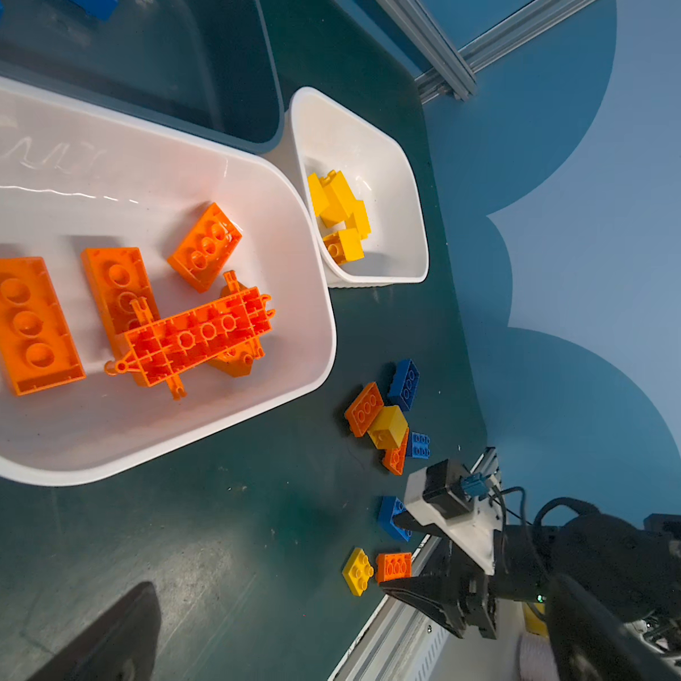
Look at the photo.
> how far do my fingers have to go to hit the orange brick located at column 14, row 294, each way
170 millimetres to the left, then 35 millimetres up, then 133 millimetres forward
> Are the gripper fingertips closer than 900 millimetres to the blue brick located at column 407, row 377?
yep
> How far would my fingertips travel in a straight line to get to the small yellow square plastic brick located at column 388, row 429?
362 millimetres
